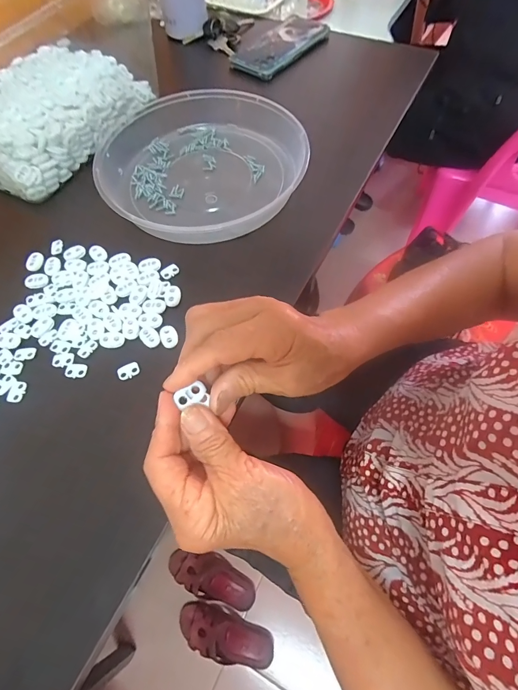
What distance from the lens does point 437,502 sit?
0.822 ft

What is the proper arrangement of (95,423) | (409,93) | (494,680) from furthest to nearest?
(409,93) → (95,423) → (494,680)

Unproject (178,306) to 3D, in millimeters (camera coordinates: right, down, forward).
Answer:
(-79, -38, 344)

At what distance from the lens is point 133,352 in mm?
322

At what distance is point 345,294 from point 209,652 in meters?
1.11

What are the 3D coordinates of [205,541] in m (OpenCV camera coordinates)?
(-0.028, 0.104, 0.186)

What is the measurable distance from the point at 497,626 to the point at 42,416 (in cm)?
34.3

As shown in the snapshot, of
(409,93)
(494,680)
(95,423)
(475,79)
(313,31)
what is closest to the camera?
(494,680)

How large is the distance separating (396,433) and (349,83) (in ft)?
2.13

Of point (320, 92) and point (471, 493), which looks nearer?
point (471, 493)

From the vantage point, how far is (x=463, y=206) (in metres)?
0.94

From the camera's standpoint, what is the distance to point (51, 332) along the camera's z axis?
33.4 centimetres

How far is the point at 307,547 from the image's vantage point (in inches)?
7.96

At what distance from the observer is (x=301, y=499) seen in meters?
0.21

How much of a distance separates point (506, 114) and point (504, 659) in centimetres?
97.9

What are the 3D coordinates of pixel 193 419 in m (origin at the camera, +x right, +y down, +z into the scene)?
(-0.040, 0.046, 0.215)

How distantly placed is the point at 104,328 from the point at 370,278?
0.57 m

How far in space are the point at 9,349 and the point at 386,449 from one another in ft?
1.20

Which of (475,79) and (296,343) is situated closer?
(296,343)

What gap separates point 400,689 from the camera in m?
0.21

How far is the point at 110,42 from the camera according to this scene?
66.2cm

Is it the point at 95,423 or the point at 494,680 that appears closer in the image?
the point at 494,680

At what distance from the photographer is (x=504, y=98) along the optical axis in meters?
0.76
